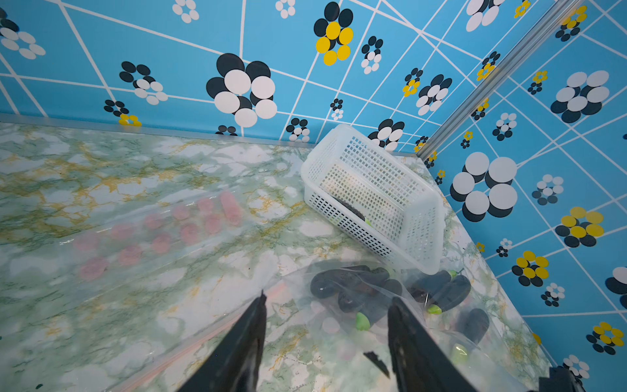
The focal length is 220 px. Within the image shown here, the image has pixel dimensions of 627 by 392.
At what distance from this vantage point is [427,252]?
1.652 ft

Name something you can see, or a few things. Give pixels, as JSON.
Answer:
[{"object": "crinkly clear zip-top bag", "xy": [325, 327]}]

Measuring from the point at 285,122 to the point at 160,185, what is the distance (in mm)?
331

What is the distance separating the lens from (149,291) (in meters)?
0.332

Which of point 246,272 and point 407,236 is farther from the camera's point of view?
point 407,236

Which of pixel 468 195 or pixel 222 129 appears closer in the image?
pixel 222 129

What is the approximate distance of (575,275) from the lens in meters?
0.582

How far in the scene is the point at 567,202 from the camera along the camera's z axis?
1.959 ft

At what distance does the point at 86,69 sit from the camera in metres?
0.395

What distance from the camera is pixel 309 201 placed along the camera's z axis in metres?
0.513

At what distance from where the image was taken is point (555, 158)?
620 millimetres

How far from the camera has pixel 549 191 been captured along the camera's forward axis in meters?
0.628

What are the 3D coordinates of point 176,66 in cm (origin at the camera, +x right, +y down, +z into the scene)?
(-29.2, -21.9, 43.4)

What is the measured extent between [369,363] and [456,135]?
798 millimetres

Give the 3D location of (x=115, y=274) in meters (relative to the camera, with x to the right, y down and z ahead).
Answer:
(-0.312, 0.127, 0.328)

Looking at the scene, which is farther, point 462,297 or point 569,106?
point 569,106

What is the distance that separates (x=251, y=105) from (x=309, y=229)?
1.051 feet

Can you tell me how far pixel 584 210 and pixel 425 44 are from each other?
1.907 ft
